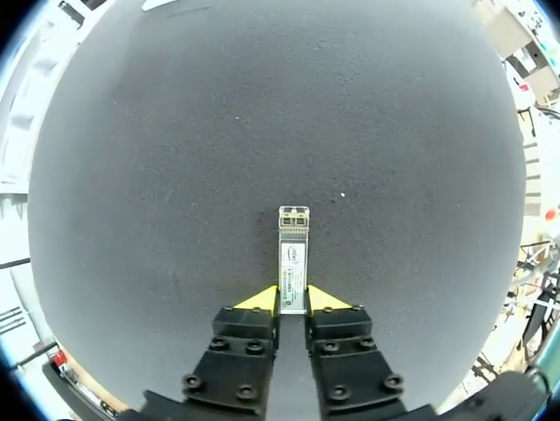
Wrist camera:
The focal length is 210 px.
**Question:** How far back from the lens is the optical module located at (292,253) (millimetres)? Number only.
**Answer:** 99

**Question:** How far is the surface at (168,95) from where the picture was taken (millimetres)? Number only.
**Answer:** 108

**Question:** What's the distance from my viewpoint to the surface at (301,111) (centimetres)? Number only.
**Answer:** 10.2

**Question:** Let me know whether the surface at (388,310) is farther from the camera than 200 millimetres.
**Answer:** No.

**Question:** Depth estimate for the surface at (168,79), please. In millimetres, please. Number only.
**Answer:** 108

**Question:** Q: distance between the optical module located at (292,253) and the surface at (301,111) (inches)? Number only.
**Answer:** 3.0

